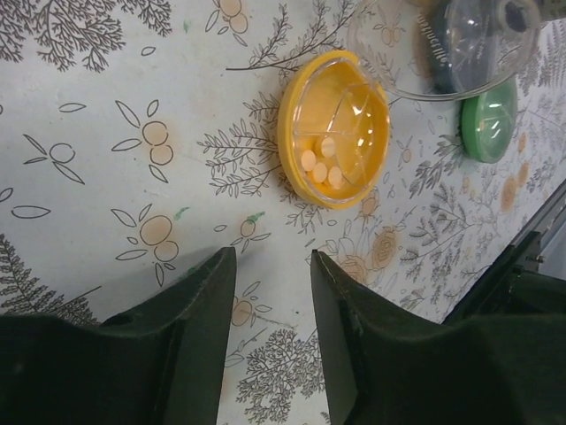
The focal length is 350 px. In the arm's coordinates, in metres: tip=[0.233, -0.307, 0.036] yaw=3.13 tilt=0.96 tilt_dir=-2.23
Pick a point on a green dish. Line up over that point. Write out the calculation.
Green dish: pixel (490, 112)
Spot straight below the gripper: (247, 249)
Offset right in the image ≈ 0.221 m
Offset up in the image ≈ 0.079 m
Image right, in the arm's axes = (cos(yaw), sin(yaw)) = (cos(3.13), sin(3.13)) = (-1.000, 0.012)
Image up, in the arm's axes = (-sin(yaw), cos(yaw)) = (-0.012, -1.000)
Move = offset right · image right + offset up · image up = 0.221 · (-1.000, 0.012) + 0.079 · (-0.012, -1.000) = (-0.222, -0.076) m
Target = tip + move = (0.233, -0.307) + (-0.222, -0.076) = (0.011, -0.383) m
Distance to move = √((-0.222)² + (-0.076)²) = 0.235 m
Lined up to begin with (within 0.02 m)? 0.235 ≥ 0.02, so no
